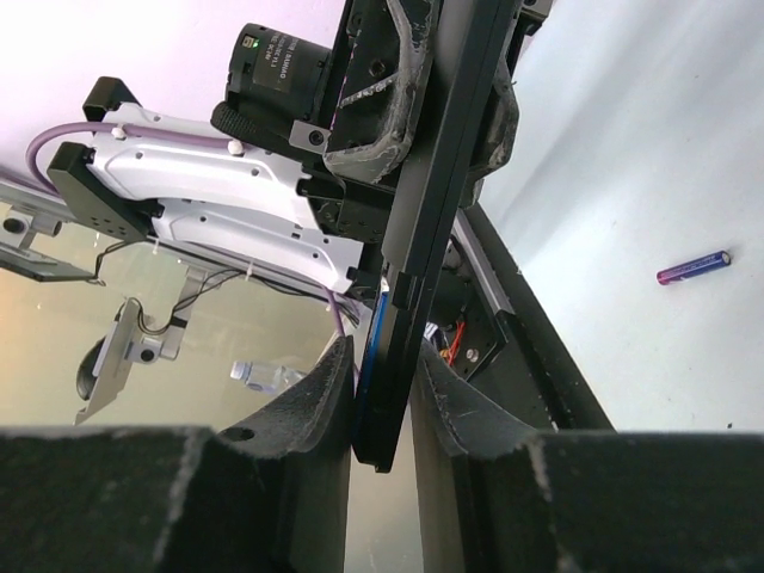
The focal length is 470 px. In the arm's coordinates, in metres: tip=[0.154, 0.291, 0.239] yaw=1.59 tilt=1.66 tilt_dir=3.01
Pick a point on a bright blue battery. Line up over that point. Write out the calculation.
Bright blue battery: pixel (379, 328)
Spot straight below the gripper: right of the image
Error right in the image ≈ 0.021 m, after correcting for the viewing angle (in raw pixels, the point is left of the landing spot)
Error up in the image ≈ -0.017 m
Image right, in the arm's axes = (cos(yaw), sin(yaw)) = (cos(1.59), sin(1.59)) = (-0.019, 1.000)
Image up, in the arm's axes = (-sin(yaw), cos(yaw)) = (-1.000, -0.019)
Move = error right × image right + error up × image up = 0.021 × (-0.019, 1.000) + (-0.017) × (-1.000, -0.019) = (0.017, 0.021) m
Target = tip + move = (0.154, 0.291) + (0.017, 0.021) = (0.171, 0.312) m
Length of the move = √(0.017² + 0.021²) = 0.027 m
Lined up before moving (within 0.02 m)? 0.027 ≥ 0.02, so no
